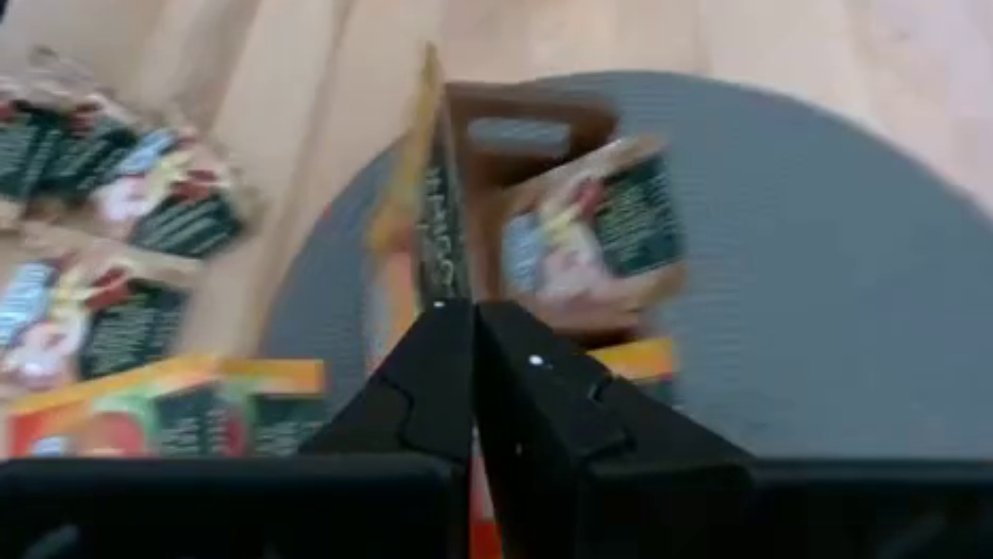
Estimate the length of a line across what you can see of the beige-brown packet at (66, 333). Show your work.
Actual span: about 5.9 cm
Opposite edges: (48, 389), (97, 240)
Span in the image = sqrt((97 - 48)^2 + (389 - 240)^2) = 157 px
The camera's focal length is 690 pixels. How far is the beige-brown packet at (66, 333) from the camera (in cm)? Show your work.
Depth = focal length * actual span / span in the image = 690 * 5.9 / 157 = 25.9 cm
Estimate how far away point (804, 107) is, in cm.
35.0
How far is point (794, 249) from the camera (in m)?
0.303
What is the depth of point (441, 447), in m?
0.060
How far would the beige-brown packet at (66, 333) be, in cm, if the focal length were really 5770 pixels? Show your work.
Depth = focal length * actual span / span in the image = 5770 * 5.9 / 157 = 216.8 cm
